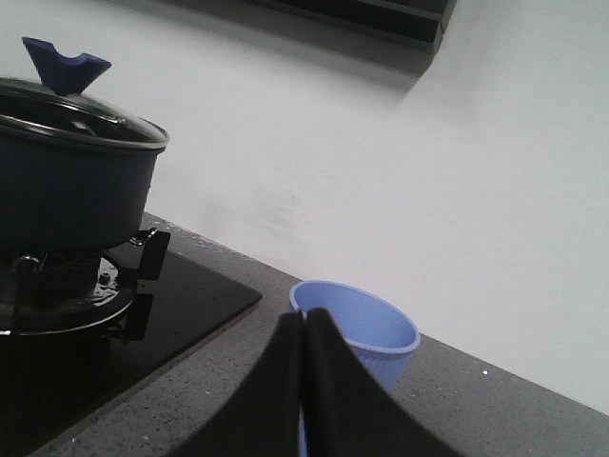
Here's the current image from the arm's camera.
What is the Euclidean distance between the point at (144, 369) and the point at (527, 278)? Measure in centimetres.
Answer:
39.5 cm
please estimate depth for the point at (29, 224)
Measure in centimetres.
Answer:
30.3 cm
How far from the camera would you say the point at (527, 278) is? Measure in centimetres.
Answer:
50.6 cm
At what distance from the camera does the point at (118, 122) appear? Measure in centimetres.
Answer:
38.8 cm
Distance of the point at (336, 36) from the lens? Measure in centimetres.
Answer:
54.4 cm
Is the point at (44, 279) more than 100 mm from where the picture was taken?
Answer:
Yes
